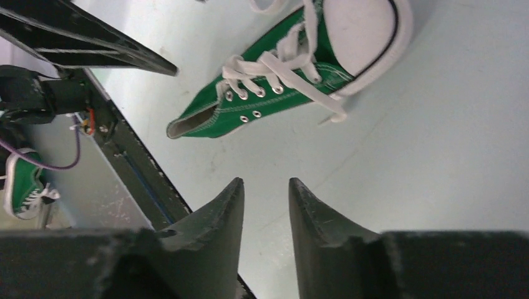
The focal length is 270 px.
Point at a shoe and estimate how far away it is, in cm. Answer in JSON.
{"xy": [24, 189], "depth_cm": 75.8}
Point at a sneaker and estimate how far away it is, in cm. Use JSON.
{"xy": [331, 48], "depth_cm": 21.9}
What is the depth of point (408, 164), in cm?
25.2
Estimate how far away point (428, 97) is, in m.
0.229
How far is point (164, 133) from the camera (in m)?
0.436
